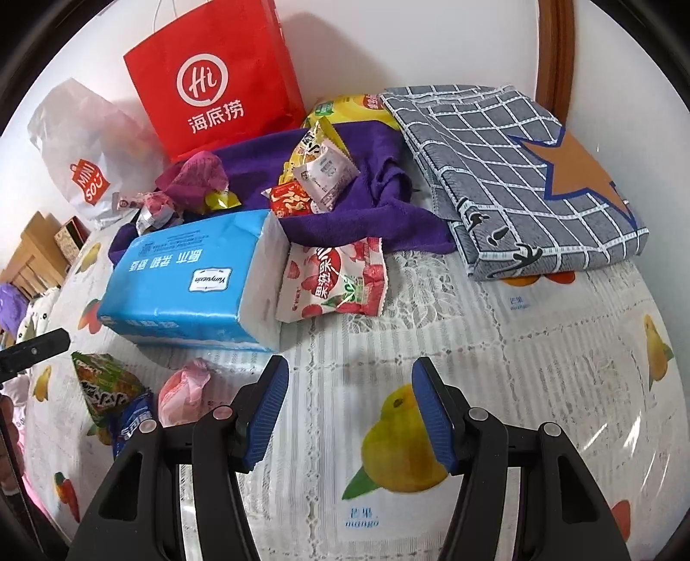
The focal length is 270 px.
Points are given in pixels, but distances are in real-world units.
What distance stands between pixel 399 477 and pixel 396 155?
0.826 ft

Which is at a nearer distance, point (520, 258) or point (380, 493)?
point (380, 493)

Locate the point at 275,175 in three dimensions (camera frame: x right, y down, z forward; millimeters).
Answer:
(-91, -144, 292)

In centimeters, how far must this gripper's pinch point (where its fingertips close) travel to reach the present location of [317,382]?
3.6

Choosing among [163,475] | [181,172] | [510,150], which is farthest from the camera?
[510,150]

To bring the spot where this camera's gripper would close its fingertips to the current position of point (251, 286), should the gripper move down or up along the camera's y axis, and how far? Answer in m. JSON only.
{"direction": "up", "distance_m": 0.040}

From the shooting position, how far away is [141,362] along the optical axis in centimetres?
17.4

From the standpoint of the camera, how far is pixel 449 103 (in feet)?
0.944

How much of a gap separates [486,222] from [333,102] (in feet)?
1.032

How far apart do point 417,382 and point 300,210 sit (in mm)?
172

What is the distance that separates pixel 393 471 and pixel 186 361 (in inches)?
6.43

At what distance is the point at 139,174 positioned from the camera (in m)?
0.309

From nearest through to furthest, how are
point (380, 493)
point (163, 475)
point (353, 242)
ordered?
point (163, 475) → point (380, 493) → point (353, 242)

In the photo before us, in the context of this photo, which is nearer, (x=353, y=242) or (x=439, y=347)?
(x=439, y=347)

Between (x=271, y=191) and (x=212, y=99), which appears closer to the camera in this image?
(x=271, y=191)

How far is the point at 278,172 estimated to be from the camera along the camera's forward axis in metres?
0.294

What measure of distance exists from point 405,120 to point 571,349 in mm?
261

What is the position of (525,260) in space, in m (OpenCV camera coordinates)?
(0.118, -0.023, 0.151)

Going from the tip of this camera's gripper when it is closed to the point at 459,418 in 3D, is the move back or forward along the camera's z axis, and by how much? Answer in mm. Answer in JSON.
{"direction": "back", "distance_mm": 57}

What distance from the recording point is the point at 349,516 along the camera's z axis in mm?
103

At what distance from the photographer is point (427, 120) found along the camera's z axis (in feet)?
0.785

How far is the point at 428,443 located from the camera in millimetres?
124

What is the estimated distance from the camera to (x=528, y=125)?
24.8 cm

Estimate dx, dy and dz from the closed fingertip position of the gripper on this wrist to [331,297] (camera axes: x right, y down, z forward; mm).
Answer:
(-13, -34, 36)

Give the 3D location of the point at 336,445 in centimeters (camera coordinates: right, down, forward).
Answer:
(-0.8, 8.4, 13.1)

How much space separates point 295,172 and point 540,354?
0.789 feet

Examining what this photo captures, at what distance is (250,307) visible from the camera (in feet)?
0.444
